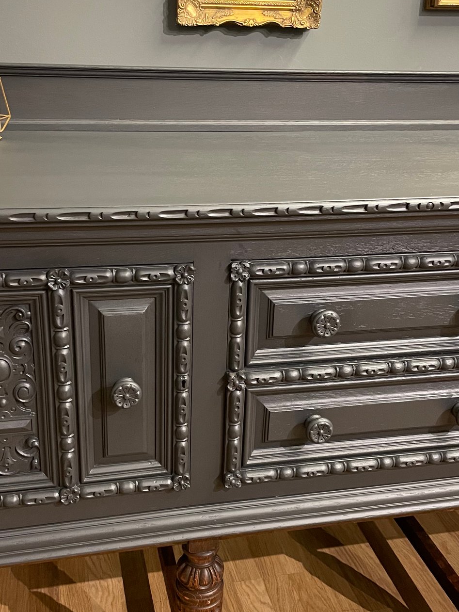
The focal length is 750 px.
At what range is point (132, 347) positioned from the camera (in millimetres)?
1118

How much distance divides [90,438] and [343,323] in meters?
0.44

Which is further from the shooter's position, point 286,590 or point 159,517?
point 286,590

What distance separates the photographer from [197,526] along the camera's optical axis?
126 centimetres

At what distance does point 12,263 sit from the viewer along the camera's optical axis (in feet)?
3.35

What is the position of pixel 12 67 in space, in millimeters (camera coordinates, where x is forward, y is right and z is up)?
(1526, -441, 484)

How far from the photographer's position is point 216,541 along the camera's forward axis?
4.33ft

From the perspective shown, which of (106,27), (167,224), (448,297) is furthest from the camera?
(106,27)

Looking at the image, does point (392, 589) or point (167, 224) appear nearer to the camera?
point (167, 224)

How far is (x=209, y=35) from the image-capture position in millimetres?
1622

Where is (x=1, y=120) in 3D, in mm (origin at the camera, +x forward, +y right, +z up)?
(1502, -456, 370)

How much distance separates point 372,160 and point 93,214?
62 centimetres

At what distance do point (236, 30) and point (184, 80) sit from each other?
0.16m

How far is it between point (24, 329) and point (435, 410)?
0.72m

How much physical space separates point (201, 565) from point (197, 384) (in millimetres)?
385

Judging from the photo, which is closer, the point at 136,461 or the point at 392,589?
the point at 136,461

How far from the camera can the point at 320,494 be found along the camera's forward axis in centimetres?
131

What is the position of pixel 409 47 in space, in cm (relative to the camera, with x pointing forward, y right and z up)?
(174, 41, 59)

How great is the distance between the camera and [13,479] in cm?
114

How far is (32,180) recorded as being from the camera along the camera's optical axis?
1.12 metres

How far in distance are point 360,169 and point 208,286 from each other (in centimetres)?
39

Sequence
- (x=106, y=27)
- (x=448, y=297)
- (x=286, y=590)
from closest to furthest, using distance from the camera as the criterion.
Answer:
1. (x=448, y=297)
2. (x=106, y=27)
3. (x=286, y=590)

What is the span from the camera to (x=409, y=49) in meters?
1.74
